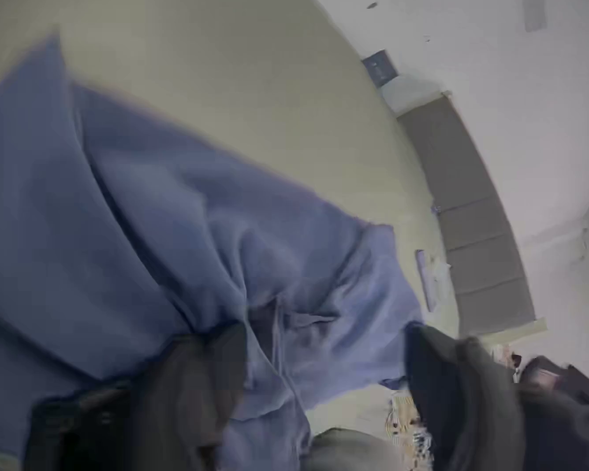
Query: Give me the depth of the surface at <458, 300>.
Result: About 70.1 cm
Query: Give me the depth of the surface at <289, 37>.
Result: About 33.2 cm
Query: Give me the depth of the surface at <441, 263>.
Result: About 70.8 cm
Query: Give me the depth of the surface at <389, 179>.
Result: About 53.8 cm
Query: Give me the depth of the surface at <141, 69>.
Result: About 12.5 cm
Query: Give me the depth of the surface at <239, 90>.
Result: About 20.3 cm
